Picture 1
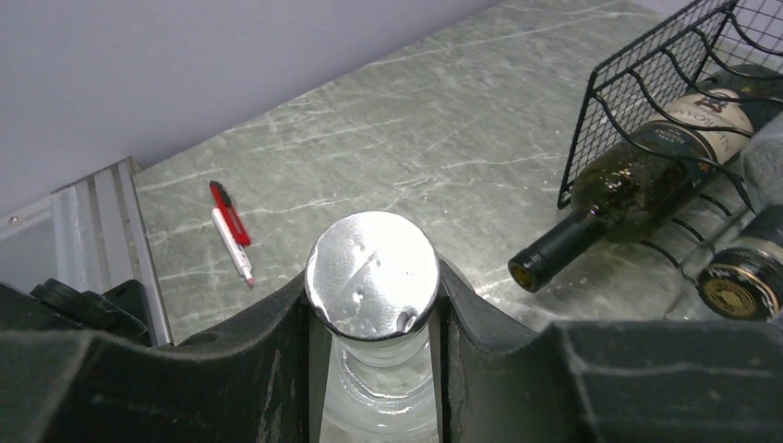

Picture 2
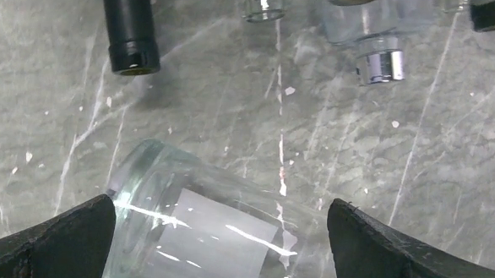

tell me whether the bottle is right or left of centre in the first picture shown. right
